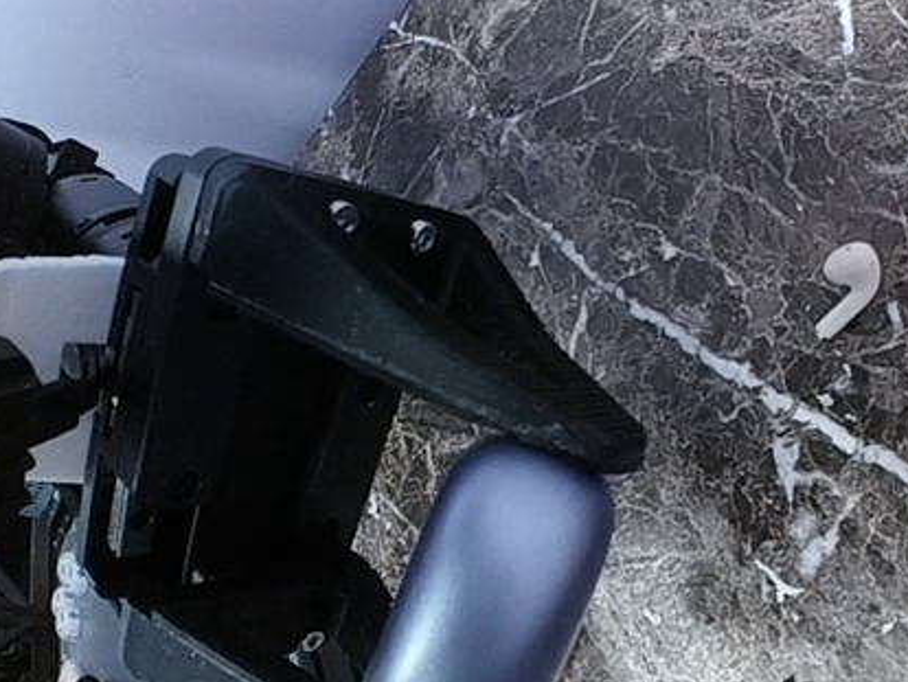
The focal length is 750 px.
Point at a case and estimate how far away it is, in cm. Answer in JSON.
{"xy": [461, 626], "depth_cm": 9.9}
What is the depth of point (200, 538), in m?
0.15
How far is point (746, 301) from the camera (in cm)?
24.3
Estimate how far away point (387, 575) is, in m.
0.33
